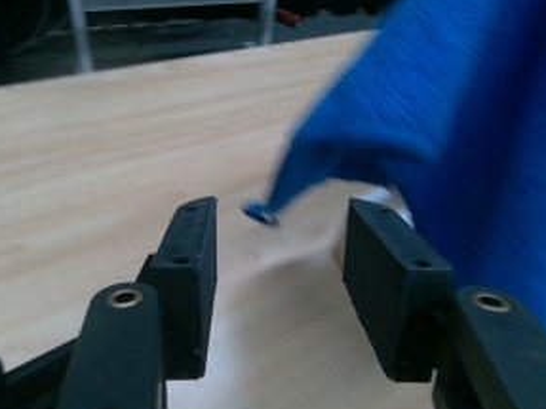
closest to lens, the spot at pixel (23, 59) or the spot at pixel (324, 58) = The spot at pixel (324, 58)
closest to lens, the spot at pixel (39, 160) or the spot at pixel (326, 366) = The spot at pixel (326, 366)
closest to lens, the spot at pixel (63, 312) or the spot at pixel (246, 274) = The spot at pixel (63, 312)
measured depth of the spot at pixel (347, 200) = 287 millimetres
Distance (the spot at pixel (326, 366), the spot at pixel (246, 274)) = 64 millimetres
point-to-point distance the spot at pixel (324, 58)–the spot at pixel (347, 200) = 217 millimetres
